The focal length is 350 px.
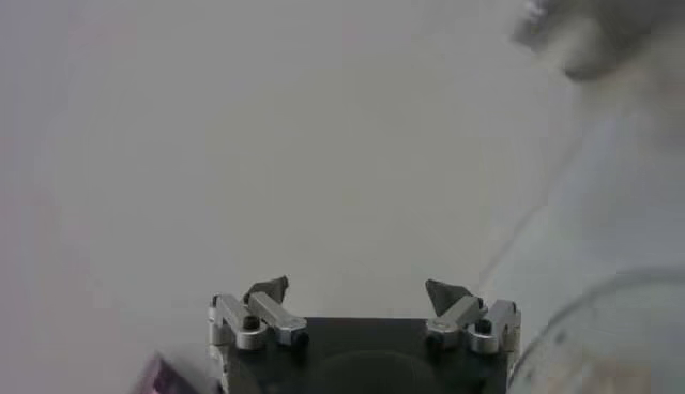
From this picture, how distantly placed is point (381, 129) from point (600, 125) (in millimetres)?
353

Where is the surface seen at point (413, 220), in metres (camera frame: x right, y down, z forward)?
(0.131, 0.040, 0.665)

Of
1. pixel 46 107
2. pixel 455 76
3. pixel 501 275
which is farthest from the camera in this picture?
pixel 46 107

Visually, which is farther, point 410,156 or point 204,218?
point 204,218

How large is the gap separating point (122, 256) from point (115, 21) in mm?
464

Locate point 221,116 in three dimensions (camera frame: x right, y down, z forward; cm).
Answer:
(-23.8, -15.9, 67.7)

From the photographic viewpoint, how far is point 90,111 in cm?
69.2

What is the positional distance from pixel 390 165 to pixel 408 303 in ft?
0.88

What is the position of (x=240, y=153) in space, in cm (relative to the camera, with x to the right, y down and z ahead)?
(-20.2, -8.7, 68.4)

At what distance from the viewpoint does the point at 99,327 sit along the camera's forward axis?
0.76m

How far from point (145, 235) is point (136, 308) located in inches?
6.57

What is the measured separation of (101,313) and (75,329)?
76mm

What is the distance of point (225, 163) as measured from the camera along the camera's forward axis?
689mm

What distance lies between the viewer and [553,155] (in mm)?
625

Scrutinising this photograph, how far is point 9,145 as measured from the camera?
0.71 m

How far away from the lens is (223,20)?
653 millimetres

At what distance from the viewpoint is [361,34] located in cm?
63.8

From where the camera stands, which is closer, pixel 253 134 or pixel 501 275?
pixel 501 275

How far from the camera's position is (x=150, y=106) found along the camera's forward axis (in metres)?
0.68

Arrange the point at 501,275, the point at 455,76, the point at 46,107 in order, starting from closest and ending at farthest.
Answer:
the point at 501,275 → the point at 455,76 → the point at 46,107

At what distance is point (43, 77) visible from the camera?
68.4cm

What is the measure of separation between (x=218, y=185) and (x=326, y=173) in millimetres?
218

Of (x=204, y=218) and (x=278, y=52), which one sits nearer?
(x=278, y=52)
